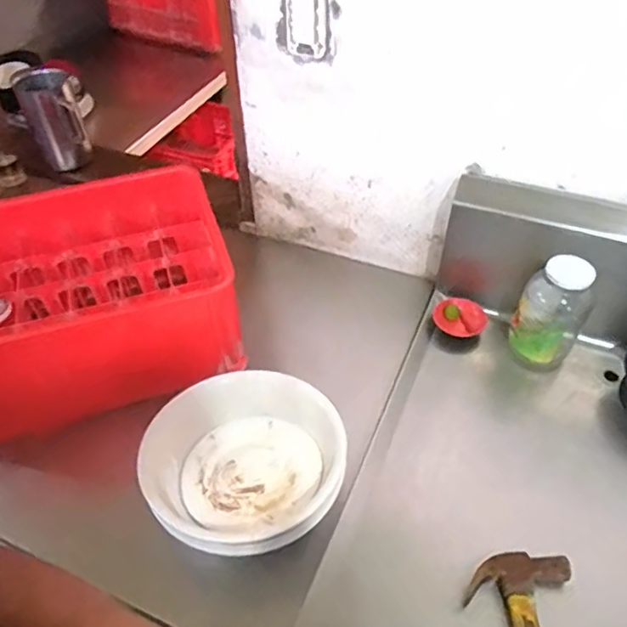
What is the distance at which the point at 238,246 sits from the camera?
48.06 inches

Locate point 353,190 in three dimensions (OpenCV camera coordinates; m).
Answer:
(0.075, -0.229, 1.048)

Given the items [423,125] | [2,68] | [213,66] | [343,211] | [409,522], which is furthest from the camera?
[213,66]

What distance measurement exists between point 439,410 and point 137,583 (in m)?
0.48

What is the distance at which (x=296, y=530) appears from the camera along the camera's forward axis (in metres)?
0.68

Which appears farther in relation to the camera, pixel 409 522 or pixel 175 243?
pixel 175 243

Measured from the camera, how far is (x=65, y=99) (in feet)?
4.15

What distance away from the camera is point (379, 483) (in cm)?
77.3

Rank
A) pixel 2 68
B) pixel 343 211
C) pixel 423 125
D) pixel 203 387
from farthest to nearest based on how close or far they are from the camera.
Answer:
1. pixel 2 68
2. pixel 343 211
3. pixel 423 125
4. pixel 203 387

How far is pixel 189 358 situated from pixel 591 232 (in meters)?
0.67

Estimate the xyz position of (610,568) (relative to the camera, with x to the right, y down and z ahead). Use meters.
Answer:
(0.372, 0.320, 0.705)

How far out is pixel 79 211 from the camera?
39.75 inches

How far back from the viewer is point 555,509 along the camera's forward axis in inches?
29.38

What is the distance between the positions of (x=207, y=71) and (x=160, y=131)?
0.75m

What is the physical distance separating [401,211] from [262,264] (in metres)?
0.34

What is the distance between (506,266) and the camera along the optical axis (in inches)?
37.56

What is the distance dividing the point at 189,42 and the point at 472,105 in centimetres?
169.8

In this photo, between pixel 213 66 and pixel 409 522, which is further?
pixel 213 66

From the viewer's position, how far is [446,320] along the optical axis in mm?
967

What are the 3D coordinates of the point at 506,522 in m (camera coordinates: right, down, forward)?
(0.251, 0.272, 0.730)

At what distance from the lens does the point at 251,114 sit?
3.348 feet

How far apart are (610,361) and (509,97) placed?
1.468ft

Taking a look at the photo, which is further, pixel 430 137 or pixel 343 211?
pixel 343 211
